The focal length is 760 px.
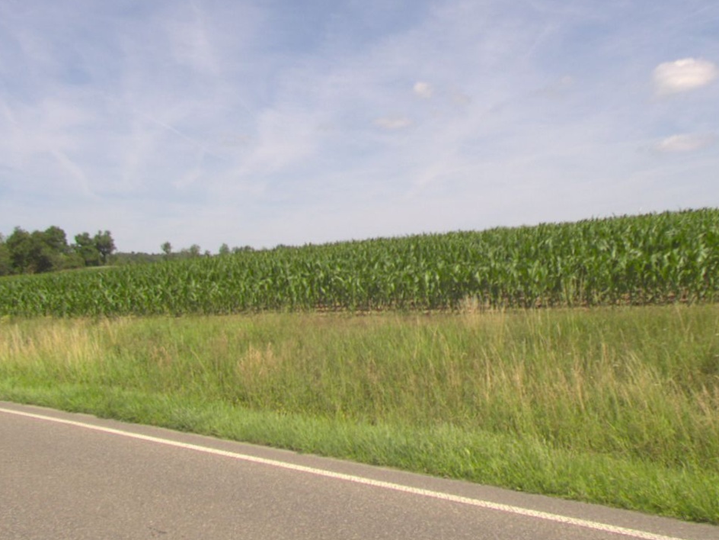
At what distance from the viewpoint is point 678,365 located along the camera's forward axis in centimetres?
870

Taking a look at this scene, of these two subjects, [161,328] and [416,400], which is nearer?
[416,400]

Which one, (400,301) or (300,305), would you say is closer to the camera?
(400,301)

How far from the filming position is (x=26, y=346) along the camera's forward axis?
1829 centimetres

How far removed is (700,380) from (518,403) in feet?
6.73

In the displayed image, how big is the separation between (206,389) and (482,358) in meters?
4.41

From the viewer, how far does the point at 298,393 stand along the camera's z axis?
11.0 metres

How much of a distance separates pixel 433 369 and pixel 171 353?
5720 millimetres

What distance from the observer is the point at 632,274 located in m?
12.0

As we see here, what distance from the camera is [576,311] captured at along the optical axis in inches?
453

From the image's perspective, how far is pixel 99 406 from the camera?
33.2ft

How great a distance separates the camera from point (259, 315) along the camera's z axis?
56.8 feet

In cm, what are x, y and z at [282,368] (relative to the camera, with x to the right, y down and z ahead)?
(-119, 150, 1190)

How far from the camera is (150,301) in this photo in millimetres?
19227

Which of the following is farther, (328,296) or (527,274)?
(328,296)

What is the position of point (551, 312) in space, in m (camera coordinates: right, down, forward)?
(2.86, 0.62, 11.25)

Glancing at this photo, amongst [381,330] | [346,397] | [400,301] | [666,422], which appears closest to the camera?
[666,422]

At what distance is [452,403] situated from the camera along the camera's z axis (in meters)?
9.51

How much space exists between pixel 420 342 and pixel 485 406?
6.51 feet

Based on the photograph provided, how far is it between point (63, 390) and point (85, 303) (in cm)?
915

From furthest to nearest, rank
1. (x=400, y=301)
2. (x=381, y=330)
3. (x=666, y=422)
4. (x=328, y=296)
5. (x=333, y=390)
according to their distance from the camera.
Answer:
(x=328, y=296), (x=400, y=301), (x=381, y=330), (x=333, y=390), (x=666, y=422)

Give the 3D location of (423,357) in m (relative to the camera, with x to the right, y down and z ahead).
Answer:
(0.90, 1.19, 10.61)

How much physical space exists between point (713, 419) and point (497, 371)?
289 centimetres
